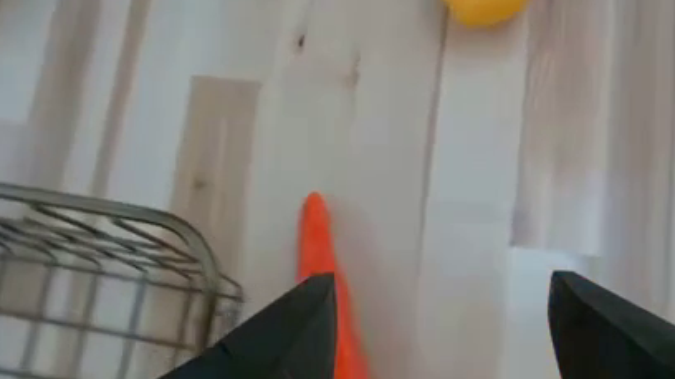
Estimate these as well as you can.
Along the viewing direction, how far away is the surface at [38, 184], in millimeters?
Approximately 305 mm
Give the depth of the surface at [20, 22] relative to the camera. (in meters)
Approximately 0.327 m
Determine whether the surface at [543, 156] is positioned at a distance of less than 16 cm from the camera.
No
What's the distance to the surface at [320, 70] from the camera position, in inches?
Approximately 11.6 in
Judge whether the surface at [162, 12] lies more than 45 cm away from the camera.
No
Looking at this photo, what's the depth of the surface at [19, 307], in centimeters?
Approximately 29.3 cm
